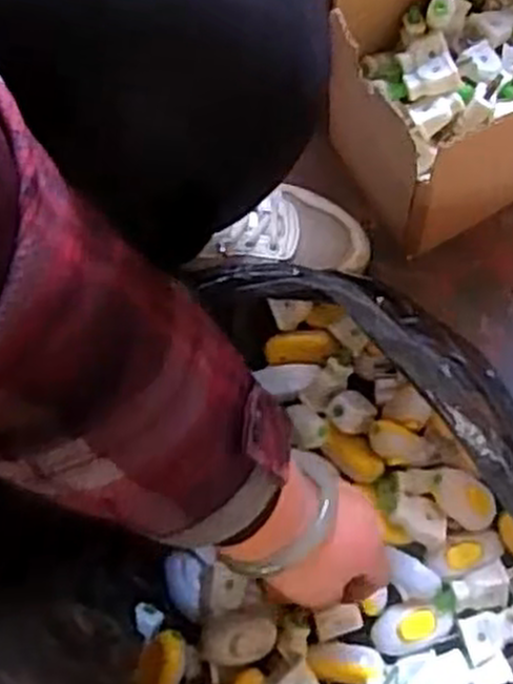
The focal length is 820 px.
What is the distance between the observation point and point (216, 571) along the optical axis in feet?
2.035

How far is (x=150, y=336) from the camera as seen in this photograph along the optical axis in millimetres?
313

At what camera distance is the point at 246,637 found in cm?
59.5

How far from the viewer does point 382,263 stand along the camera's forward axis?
0.695 m

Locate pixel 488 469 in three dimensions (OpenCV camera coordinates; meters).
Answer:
(0.161, 0.085, 0.575)

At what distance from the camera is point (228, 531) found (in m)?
0.437

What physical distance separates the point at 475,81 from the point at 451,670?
41.6cm

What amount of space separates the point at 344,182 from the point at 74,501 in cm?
43.1

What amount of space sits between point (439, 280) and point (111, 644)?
35.3 cm

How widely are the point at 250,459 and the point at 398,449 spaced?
0.793 feet

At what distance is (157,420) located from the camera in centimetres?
34.4

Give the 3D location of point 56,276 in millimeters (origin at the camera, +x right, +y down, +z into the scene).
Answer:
(-59, -22, 264)

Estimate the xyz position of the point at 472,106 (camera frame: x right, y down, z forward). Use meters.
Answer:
(0.159, -0.174, 0.577)

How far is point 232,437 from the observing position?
0.392m

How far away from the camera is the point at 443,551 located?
2.029 ft

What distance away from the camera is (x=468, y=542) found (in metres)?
0.620

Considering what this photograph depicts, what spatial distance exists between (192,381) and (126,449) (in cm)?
3.5
